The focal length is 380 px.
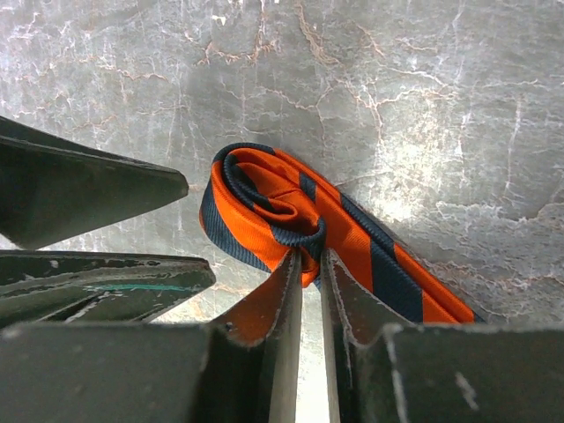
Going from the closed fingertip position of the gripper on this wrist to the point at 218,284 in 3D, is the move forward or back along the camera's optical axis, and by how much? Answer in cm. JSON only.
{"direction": "forward", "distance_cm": 5.5}

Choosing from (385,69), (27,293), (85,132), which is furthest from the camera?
(85,132)

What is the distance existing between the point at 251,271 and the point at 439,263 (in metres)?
0.092

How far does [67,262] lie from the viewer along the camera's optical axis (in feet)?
0.387

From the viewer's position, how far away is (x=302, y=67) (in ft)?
0.498

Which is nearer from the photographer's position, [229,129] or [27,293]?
[27,293]

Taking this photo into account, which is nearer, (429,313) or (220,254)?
(429,313)

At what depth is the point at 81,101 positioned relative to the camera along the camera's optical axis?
0.264 m

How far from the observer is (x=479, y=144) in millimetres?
114

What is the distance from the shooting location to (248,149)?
0.498 ft

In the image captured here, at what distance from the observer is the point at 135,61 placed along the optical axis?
0.723 feet

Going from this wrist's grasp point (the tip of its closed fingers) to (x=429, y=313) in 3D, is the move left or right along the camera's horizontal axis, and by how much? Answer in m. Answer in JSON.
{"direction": "right", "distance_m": 0.039}

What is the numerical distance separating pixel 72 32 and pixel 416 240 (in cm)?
25.5

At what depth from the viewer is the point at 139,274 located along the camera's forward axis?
0.416 feet

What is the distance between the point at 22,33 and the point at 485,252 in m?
0.352

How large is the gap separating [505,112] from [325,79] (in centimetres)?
6.6

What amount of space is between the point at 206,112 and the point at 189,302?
0.349 feet

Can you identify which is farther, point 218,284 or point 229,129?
point 218,284

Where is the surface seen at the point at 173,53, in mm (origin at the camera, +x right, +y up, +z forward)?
(-55, 81, 200)

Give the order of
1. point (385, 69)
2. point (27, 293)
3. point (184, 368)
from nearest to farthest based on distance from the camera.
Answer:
point (184, 368), point (27, 293), point (385, 69)

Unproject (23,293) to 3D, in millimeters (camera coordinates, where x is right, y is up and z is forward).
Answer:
(-69, -22, 107)

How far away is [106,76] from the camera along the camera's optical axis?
24.1 centimetres

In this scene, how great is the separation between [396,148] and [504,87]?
3.8 centimetres

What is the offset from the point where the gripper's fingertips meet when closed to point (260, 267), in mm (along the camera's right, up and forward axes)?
(-20, -5, 7)

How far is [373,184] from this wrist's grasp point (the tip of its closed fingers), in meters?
0.036

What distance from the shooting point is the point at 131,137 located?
23.3 centimetres

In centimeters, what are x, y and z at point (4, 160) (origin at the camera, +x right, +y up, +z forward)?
(-9.9, 1.8, 14.5)
